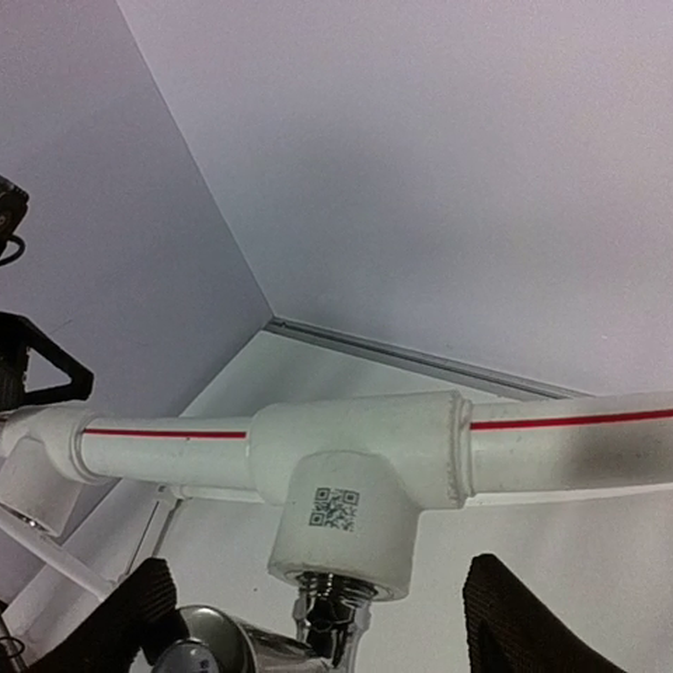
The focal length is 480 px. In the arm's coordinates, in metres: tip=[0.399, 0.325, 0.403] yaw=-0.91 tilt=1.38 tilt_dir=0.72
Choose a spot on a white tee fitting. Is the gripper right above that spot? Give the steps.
White tee fitting: at (361, 443)
Where the gripper would land: (355, 604)
Gap right in the picture ≈ 0.007 m
Gap up in the picture ≈ 0.039 m
Picture right, in the arm's axes = (cos(yaw), sin(yaw)) = (cos(-0.91), sin(-0.91)) = (0.614, -0.790)
Picture up, in the arm's axes = (-sin(yaw), cos(yaw)) = (0.790, 0.614)
Move = gap right · picture right + gap up · picture up = 0.007 · (0.614, -0.790) + 0.039 · (0.790, 0.614) = (0.035, 0.018) m
New position = tip + move = (0.399, 0.325) + (0.035, 0.018) = (0.434, 0.343) m
Length of the move = √(0.035² + 0.018²) = 0.039 m
Lined up (within 0.02 m)? 0.039 ≥ 0.02, so no
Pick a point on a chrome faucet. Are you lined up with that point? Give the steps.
Chrome faucet: at (331, 626)
Where the gripper would land: (355, 604)
Gap right in the picture ≈ -0.007 m
Gap up in the picture ≈ -0.004 m
Picture right, in the arm's axes = (cos(yaw), sin(yaw)) = (cos(-0.91), sin(-0.91)) = (0.614, -0.790)
Picture up, in the arm's axes = (-sin(yaw), cos(yaw)) = (0.790, 0.614)
Move = gap right · picture right + gap up · picture up = -0.007 · (0.614, -0.790) + (-0.004) · (0.790, 0.614) = (-0.007, 0.003) m
New position = tip + move = (0.399, 0.325) + (-0.007, 0.003) = (0.392, 0.328) m
Length of the move = √((-0.007)² + 0.003²) = 0.008 m
Lined up (within 0.02 m)? 0.008 < 0.02, so yes
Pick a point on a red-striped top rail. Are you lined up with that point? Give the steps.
Red-striped top rail: at (613, 443)
Where the gripper would land: (355, 604)
Gap right in the picture ≈ 0.070 m
Gap up in the picture ≈ 0.022 m
Picture right, in the arm's axes = (cos(yaw), sin(yaw)) = (cos(-0.91), sin(-0.91)) = (0.614, -0.790)
Picture up, in the arm's axes = (-sin(yaw), cos(yaw)) = (0.790, 0.614)
Move = gap right · picture right + gap up · picture up = 0.070 · (0.614, -0.790) + 0.022 · (0.790, 0.614) = (0.060, -0.042) m
New position = tip + move = (0.399, 0.325) + (0.060, -0.042) = (0.459, 0.283) m
Length of the move = √(0.060² + (-0.042)²) = 0.073 m
Lined up (within 0.02 m)? 0.073 ≥ 0.02, so no
